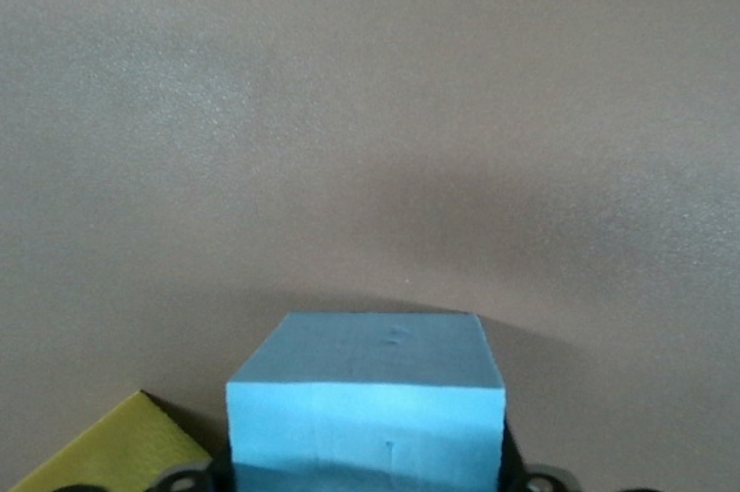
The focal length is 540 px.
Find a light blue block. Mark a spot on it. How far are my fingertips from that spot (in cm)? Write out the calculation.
Where the fingertips would meet: at (375, 451), depth ~ 16.4 cm
Light blue block: at (366, 415), depth ~ 11.6 cm
Forward = object depth - fingertip depth = 11.6 - 16.4 = -4.8 cm
Right of the fingertips ~ 0.1 cm
Down from the fingertips ~ -2.6 cm
Distance = sqrt(forward**2 + right**2 + down**2) = sqrt((-4.8)**2 + 0.1**2 + (-2.6)**2) = 5.5 cm
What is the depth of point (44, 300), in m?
0.18
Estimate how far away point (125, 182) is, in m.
0.17
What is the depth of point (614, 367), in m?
0.17
